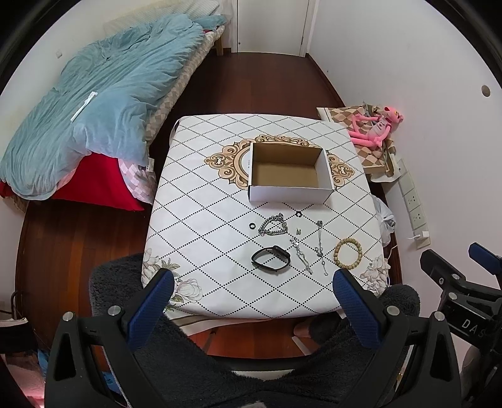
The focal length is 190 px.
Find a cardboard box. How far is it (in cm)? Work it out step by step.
Position in the image: (285, 173)
Opposite edges: (248, 171), (331, 174)
Size in the image = √((331 - 248)² + (174 - 171)²) = 83 px
Actual size ≈ 20.0 cm
Depth = focal length × actual size / size in the image = 190 × 20.0 / 83 = 45.8 cm
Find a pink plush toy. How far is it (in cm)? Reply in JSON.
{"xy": [375, 136], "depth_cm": 72.8}
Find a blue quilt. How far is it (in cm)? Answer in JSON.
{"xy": [131, 68], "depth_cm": 55.4}
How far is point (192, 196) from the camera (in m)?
0.442
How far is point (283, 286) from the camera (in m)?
0.367
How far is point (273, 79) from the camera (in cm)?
148.2
